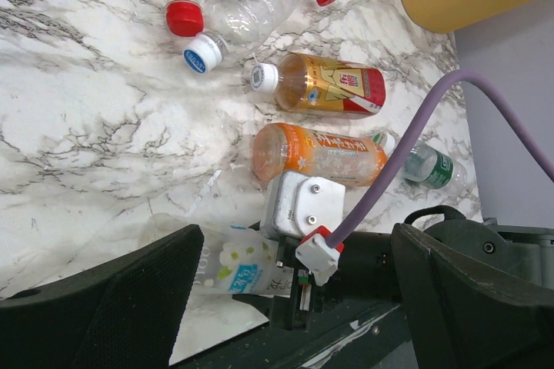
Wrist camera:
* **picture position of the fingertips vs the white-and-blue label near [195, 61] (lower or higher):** lower
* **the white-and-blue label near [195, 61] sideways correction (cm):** 10.1 to the left
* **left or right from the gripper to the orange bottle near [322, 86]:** right
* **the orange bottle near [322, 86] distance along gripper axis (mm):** 245
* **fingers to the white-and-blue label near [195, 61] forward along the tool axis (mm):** 209
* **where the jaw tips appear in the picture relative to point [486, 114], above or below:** below
